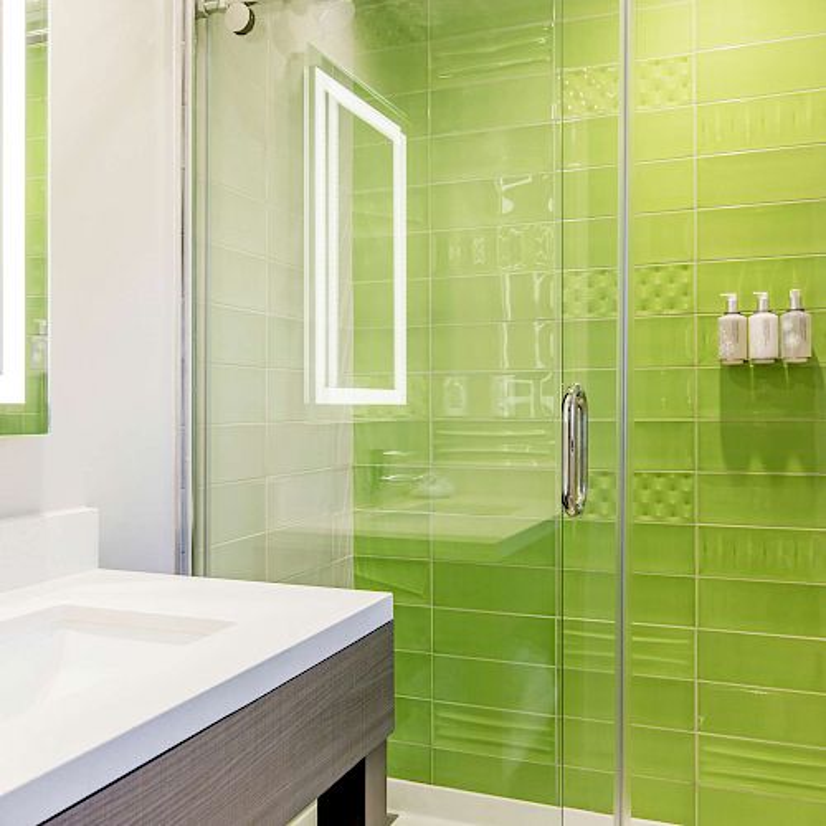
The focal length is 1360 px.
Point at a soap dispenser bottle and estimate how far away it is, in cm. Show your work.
Pixel: (795, 331)
Endpoints: (795, 289), (795, 362)
Apparent size = 362 - 289 = 73 px
Physical size: about 15.8 cm
Depth = focal length * physical size / apparent size = 1360 * 15.8 / 73 = 294.4 cm
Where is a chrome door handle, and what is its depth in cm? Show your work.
Pixel: (574, 451)
Endpoints: (574, 516), (575, 385)
Apparent size = sqrt((575 - 574)^2 + (516 - 385)^2) = 131 px
Physical size: about 23.6 cm
Depth = focal length * physical size / apparent size = 1360 * 23.6 / 131 = 245.0 cm
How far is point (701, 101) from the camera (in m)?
3.076
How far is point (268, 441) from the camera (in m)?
2.634
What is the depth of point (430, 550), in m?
2.514
